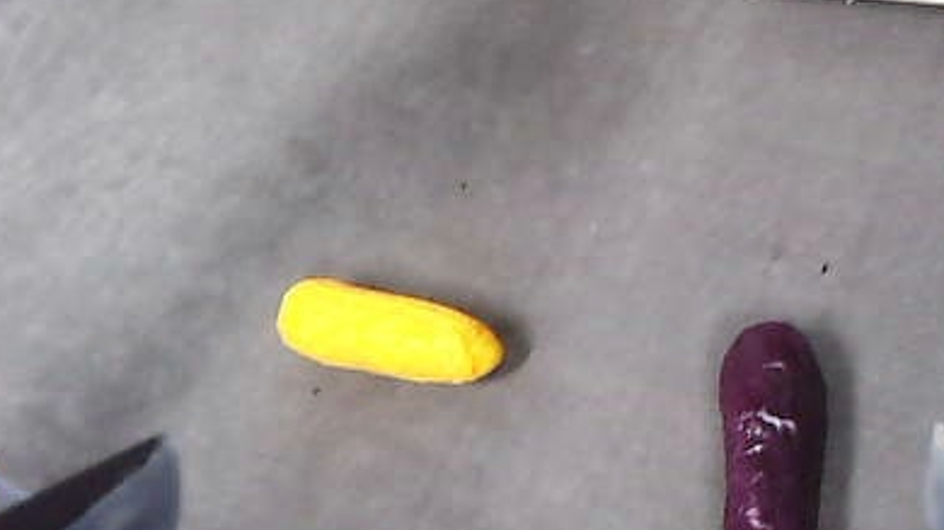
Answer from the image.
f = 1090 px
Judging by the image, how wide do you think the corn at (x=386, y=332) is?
4.2 cm
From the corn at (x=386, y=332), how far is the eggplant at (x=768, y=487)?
20.7 cm
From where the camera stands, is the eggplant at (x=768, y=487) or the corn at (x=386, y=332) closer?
the eggplant
